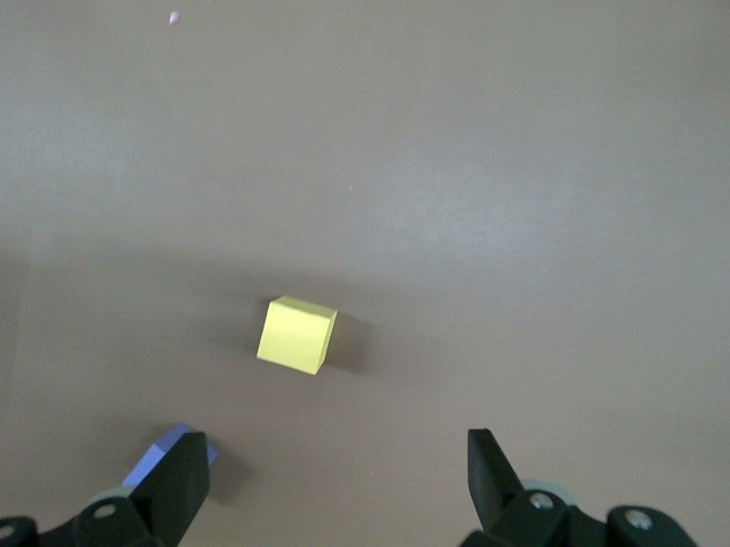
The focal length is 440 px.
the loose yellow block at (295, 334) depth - 17 inches
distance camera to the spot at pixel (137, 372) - 20 inches
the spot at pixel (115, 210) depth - 20 inches
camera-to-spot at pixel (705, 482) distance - 19 inches
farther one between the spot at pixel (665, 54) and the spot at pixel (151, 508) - the spot at pixel (665, 54)
